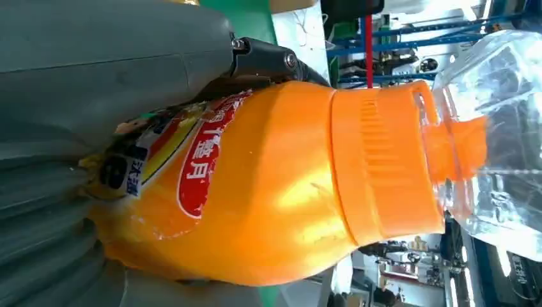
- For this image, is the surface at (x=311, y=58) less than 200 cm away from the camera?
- Yes
